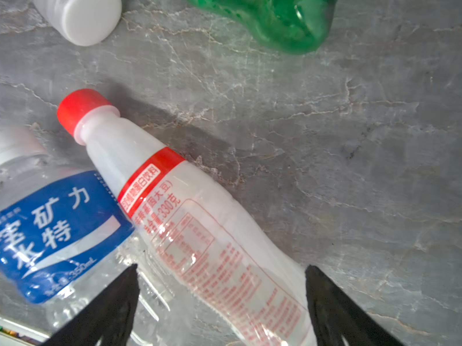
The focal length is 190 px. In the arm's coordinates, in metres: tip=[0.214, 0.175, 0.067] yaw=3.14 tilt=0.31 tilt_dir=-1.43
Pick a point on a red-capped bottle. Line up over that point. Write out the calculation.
Red-capped bottle: at (196, 224)
Going straight down, the gripper lands at: (230, 280)
Error right in the image ≈ -0.017 m
Error up in the image ≈ 0.024 m
Image right, in the arm's axes = (cos(yaw), sin(yaw)) = (cos(3.14), sin(3.14)) = (-1.000, 0.002)
Image up, in the arm's axes = (-sin(yaw), cos(yaw)) = (-0.002, -1.000)
Move = error right × image right + error up × image up = -0.017 × (-1.000, 0.002) + 0.024 × (-0.002, -1.000) = (0.017, -0.024) m
New position = tip + move = (0.214, 0.175) + (0.017, -0.024) = (0.231, 0.151) m
Distance to move = √(0.017² + (-0.024)²) = 0.029 m
Lined up before moving (within 0.02 m)? 0.029 ≥ 0.02, so no
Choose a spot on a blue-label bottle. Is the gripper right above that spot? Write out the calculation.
Blue-label bottle: at (51, 228)
Going straight down, the gripper lands at: (230, 280)
Error right in the image ≈ -0.088 m
Error up in the image ≈ 0.022 m
Image right, in the arm's axes = (cos(yaw), sin(yaw)) = (cos(3.14), sin(3.14)) = (-1.000, 0.002)
Image up, in the arm's axes = (-sin(yaw), cos(yaw)) = (-0.002, -1.000)
Move = error right × image right + error up × image up = -0.088 × (-1.000, 0.002) + 0.022 × (-0.002, -1.000) = (0.088, -0.022) m
New position = tip + move = (0.214, 0.175) + (0.088, -0.022) = (0.302, 0.153) m
Distance to move = √(0.088² + (-0.022)²) = 0.091 m
Lined up (within 0.02 m)? 0.091 ≥ 0.02, so no
